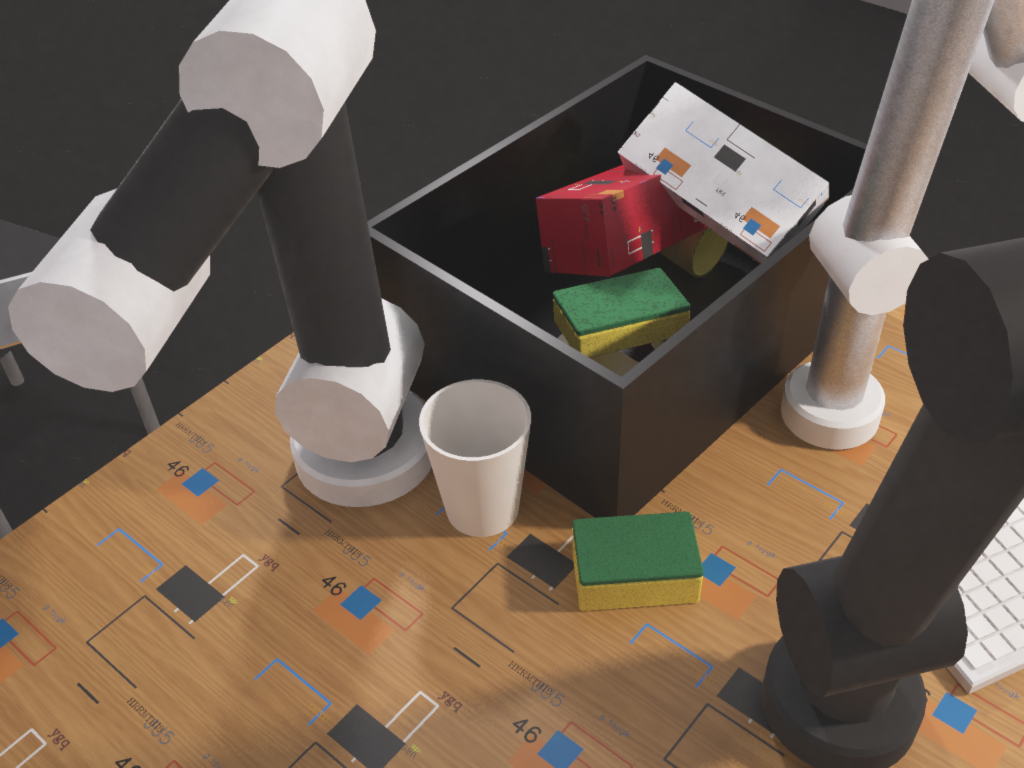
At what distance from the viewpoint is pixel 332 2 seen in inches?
28.66

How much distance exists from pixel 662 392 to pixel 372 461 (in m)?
0.26

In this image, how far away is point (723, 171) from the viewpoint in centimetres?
100.3

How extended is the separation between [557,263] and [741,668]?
38.2 centimetres

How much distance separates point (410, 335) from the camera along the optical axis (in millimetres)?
948

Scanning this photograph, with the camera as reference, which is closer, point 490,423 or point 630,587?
point 630,587

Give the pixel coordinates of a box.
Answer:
(609, 223)

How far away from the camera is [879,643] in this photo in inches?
27.44

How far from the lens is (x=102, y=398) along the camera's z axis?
2.41 m

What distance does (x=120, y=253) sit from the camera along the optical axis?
740 mm

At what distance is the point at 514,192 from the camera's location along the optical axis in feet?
3.63

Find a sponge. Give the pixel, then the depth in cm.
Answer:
[620, 312], 92.8 cm

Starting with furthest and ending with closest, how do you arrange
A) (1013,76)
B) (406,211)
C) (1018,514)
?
(406,211), (1018,514), (1013,76)

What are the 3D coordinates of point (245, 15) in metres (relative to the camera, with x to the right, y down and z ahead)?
(-0.164, -0.227, 0.689)

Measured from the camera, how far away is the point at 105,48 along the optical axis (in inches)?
139.22

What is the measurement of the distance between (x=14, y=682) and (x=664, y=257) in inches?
29.08

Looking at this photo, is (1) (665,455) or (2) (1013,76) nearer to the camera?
(2) (1013,76)

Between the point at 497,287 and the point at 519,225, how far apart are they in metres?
0.07

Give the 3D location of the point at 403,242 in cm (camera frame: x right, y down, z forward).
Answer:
(-9.9, -12.9, 101.8)
